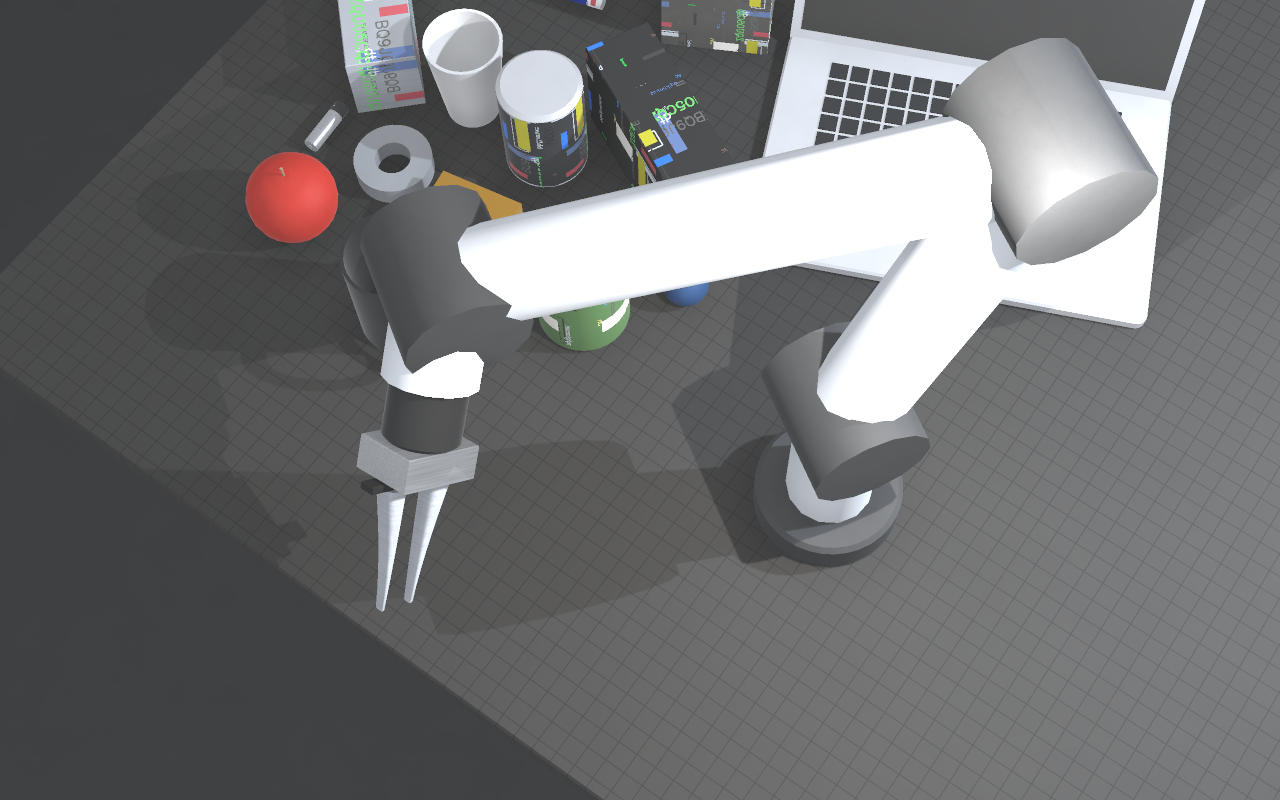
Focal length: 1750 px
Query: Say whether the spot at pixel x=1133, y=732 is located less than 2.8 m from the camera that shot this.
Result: Yes
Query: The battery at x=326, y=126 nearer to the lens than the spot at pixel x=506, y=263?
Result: No
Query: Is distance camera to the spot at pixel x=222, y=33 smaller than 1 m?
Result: No
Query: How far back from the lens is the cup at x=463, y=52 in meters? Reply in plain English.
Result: Approximately 1.56 m.
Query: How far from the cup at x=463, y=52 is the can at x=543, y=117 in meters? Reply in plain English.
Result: 0.15 m or so.
